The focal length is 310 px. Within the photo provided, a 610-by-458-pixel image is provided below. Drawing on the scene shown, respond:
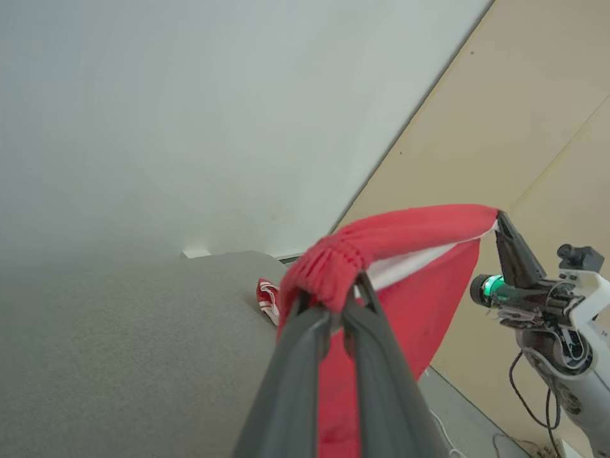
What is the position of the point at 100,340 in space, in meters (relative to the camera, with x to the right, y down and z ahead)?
(-0.217, 0.118, 0.342)

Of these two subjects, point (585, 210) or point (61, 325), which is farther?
point (585, 210)

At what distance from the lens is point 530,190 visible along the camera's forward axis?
2.680 feet

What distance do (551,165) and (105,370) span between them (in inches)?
40.36

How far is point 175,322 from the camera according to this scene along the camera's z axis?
41.8 cm

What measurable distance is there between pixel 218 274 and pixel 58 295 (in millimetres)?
232

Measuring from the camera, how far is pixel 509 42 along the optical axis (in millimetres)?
820

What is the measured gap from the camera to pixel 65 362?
0.305 m

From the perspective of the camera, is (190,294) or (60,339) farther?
(190,294)

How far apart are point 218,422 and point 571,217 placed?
0.930 m

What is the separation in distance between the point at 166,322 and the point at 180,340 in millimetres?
32

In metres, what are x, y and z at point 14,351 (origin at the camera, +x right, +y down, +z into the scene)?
(-0.265, 0.112, 0.290)

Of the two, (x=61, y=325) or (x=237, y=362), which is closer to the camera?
(x=61, y=325)

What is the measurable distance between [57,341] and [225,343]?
185 millimetres

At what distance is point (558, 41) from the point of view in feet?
2.465

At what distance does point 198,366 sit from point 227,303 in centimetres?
13.1

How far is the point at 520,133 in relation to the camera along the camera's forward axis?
2.697 ft

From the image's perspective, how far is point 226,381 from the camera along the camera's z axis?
38.6cm

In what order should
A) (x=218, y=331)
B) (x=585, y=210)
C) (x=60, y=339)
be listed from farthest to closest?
1. (x=585, y=210)
2. (x=218, y=331)
3. (x=60, y=339)

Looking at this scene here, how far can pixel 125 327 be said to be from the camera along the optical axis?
372mm

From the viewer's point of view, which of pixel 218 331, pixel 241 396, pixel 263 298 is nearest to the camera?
pixel 241 396

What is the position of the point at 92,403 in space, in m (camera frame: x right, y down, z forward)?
(-0.192, 0.158, 0.289)

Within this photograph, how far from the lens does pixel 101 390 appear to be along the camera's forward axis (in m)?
0.302
